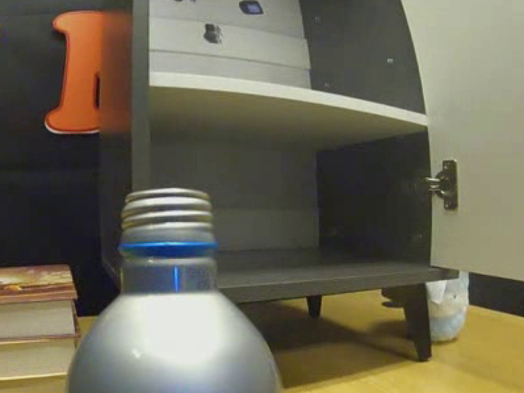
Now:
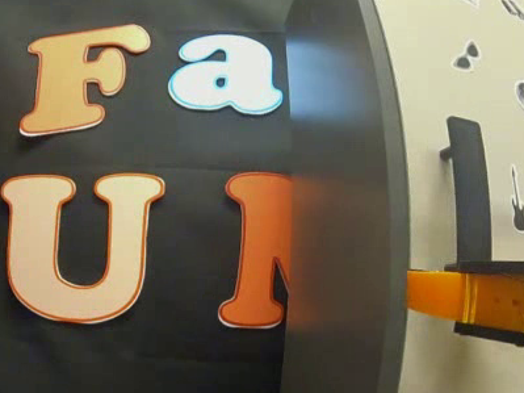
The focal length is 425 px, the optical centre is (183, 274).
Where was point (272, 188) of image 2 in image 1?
[92, 21]
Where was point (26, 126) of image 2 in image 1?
out of view
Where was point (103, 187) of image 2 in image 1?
out of view
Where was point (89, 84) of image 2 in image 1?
out of view
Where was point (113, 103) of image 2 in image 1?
out of view
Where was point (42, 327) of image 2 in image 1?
out of view
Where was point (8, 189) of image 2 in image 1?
out of view
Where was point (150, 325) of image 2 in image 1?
out of view
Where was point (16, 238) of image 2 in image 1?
out of view
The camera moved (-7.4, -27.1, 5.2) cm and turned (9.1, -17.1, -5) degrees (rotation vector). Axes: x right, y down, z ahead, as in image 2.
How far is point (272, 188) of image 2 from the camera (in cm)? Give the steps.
Match in image 1: (92, 21)
Lens distortion: too large to triangulate
Estimated depth ≈ 72.1 cm
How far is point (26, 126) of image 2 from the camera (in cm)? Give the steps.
Match in image 1: out of view, so can't triangulate
Estimated depth ≈ 75.2 cm
